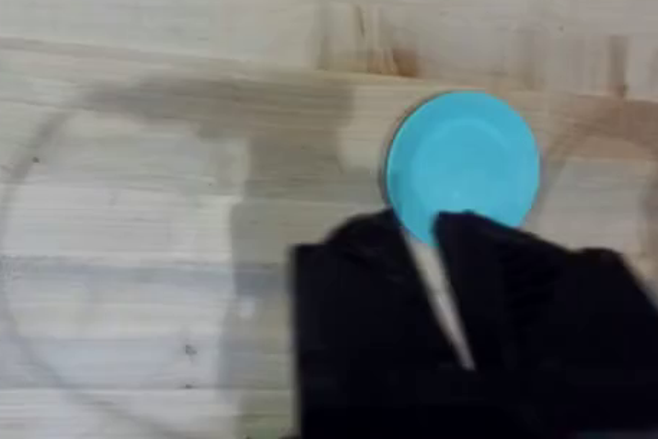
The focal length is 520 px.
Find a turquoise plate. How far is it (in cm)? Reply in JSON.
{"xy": [462, 166], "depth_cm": 37.5}
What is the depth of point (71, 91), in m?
0.335
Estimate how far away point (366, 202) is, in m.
0.372
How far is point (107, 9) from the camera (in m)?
0.334
